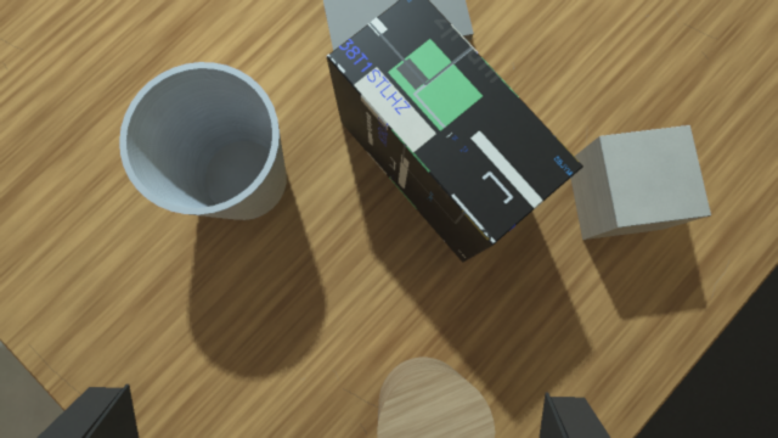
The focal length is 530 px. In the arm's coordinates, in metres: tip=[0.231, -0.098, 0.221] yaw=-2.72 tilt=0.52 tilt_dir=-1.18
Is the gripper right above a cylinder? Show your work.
Cylinder: pixel (432, 403)
Spot straight below the gripper: (367, 344)
Error right in the picture ≈ 0.031 m
Error up in the picture ≈ -0.019 m
Picture right, in the arm's axes = (cos(yaw), sin(yaw)) = (cos(-2.72), sin(-2.72)) = (-0.912, -0.409)
Picture up, in the arm's axes = (-sin(yaw), cos(yaw)) = (0.409, -0.912)
Move = error right × picture right + error up × picture up = 0.031 × (-0.912, -0.409) + (-0.019) × (0.409, -0.912) = (-0.036, 0.005) m
Goal = tip + move = (0.231, -0.098) + (-0.036, 0.005) = (0.195, -0.093) m
Distance to move = √((-0.036)² + 0.005²) = 0.036 m
Lined up (within 0.02 m)? 0.036 ≥ 0.02, so no
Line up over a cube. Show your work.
Cube: pixel (638, 183)
Spot straight below the gripper: (367, 344)
Error right in the picture ≈ 0.140 m
Error up in the picture ≈ 0.087 m
Picture right, in the arm's axes = (cos(yaw), sin(yaw)) = (cos(-2.72), sin(-2.72)) = (-0.912, -0.409)
Picture up, in the arm's axes = (-sin(yaw), cos(yaw)) = (0.409, -0.912)
Move = error right × picture right + error up × picture up = 0.140 × (-0.912, -0.409) + 0.087 × (0.409, -0.912) = (-0.092, -0.137) m
Goal = tip + move = (0.231, -0.098) + (-0.092, -0.137) = (0.139, -0.235) m
Distance to move = √((-0.092)² + (-0.137)²) = 0.165 m
Already lined up (within 0.02 m)? 0.165 ≥ 0.02, so no
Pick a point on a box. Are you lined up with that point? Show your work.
Box: pixel (445, 127)
Spot straight below the gripper: (367, 344)
Error right in the picture ≈ 0.035 m
Error up in the picture ≈ 0.102 m
Picture right, in the arm's axes = (cos(yaw), sin(yaw)) = (cos(-2.72), sin(-2.72)) = (-0.912, -0.409)
Picture up, in the arm's axes = (-sin(yaw), cos(yaw)) = (0.409, -0.912)
Move = error right × picture right + error up × picture up = 0.035 × (-0.912, -0.409) + 0.102 × (0.409, -0.912) = (0.010, -0.107) m
Goal = tip + move = (0.231, -0.098) + (0.010, -0.107) = (0.241, -0.205) m
Distance to move = √(0.010² + (-0.107)²) = 0.107 m
Lined up (within 0.02 m)? 0.107 ≥ 0.02, so no
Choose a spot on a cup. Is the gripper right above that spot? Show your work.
Cup: pixel (204, 142)
Spot straight below the gripper: (367, 344)
Error right in the picture ≈ -0.096 m
Error up in the picture ≈ 0.113 m
Picture right, in the arm's axes = (cos(yaw), sin(yaw)) = (cos(-2.72), sin(-2.72)) = (-0.912, -0.409)
Picture up, in the arm's axes = (-sin(yaw), cos(yaw)) = (0.409, -0.912)
Move = error right × picture right + error up × picture up = -0.096 × (-0.912, -0.409) + 0.113 × (0.409, -0.912) = (0.134, -0.064) m
Goal = tip + move = (0.231, -0.098) + (0.134, -0.064) = (0.365, -0.162) m
Distance to move = √(0.134² + (-0.064)²) = 0.148 m
Lined up (within 0.02 m)? 0.148 ≥ 0.02, so no
